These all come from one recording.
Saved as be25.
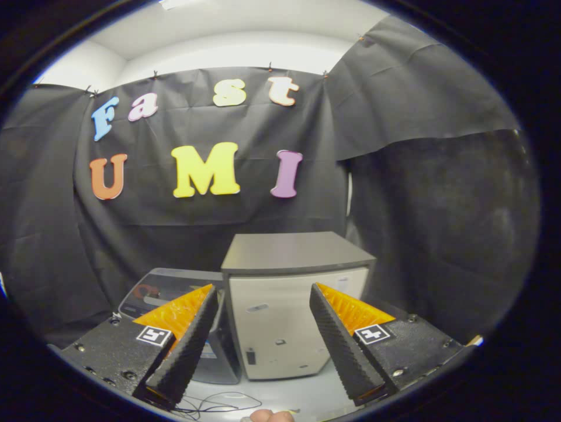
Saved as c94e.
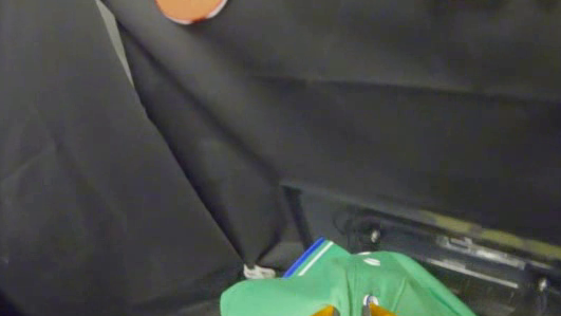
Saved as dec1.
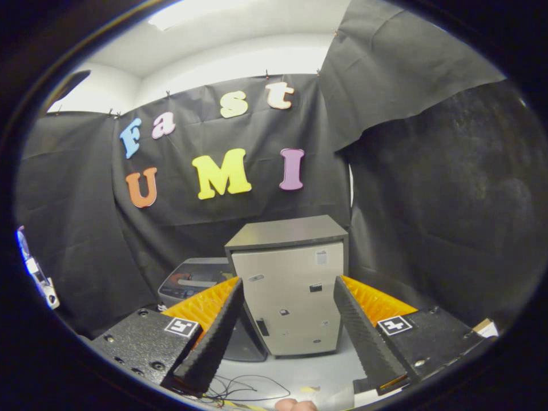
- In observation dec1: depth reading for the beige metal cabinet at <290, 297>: 48.9 cm.
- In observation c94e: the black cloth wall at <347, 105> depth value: 59.1 cm.
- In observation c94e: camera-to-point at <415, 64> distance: 46.5 cm.
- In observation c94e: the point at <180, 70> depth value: 72.0 cm.
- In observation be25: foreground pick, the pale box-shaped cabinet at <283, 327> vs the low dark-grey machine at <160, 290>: The pale box-shaped cabinet.
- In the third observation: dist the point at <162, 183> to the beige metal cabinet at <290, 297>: 98.2 cm.
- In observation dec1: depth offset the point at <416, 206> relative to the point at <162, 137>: -38.6 cm.
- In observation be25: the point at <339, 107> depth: 87.8 cm.
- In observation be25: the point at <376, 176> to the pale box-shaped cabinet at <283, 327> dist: 79.8 cm.
